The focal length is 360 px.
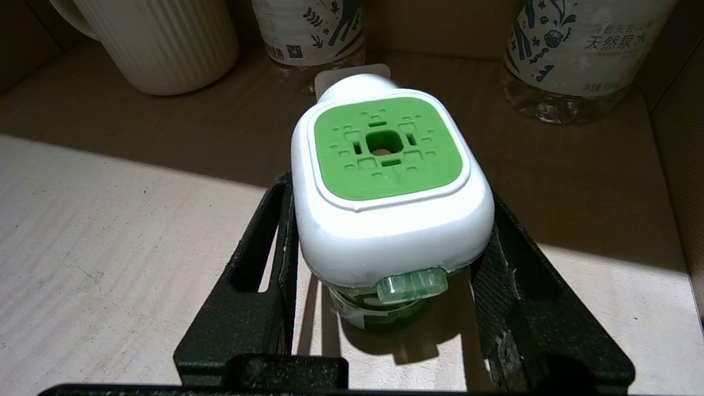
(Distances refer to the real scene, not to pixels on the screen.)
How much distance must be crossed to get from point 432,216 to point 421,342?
8.1cm

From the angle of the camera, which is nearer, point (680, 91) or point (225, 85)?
point (680, 91)

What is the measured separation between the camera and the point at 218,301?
7.3 cm

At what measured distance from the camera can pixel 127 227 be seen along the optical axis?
0.19 metres

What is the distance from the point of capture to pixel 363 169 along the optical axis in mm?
82

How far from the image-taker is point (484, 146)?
19.6cm

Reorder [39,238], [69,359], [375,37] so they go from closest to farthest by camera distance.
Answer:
[69,359] → [39,238] → [375,37]

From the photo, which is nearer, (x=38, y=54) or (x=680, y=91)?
(x=680, y=91)

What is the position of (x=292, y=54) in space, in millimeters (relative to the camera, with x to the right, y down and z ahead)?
(-36, -89, 215)

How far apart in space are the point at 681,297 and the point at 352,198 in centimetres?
14.7

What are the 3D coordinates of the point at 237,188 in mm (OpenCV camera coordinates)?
(-63, -6, 195)

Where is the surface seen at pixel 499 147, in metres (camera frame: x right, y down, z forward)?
(0.081, -0.029, 0.194)

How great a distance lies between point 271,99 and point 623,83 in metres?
0.20

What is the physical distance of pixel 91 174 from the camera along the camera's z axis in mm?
215

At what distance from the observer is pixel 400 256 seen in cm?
7.6

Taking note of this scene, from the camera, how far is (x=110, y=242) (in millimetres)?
181

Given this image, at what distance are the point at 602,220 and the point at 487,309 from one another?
110mm

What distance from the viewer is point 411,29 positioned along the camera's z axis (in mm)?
245

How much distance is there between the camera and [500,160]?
189 millimetres

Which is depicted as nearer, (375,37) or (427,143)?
(427,143)

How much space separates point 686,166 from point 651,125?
0.05 m

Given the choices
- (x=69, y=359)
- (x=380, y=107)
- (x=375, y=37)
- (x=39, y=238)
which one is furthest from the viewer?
(x=375, y=37)
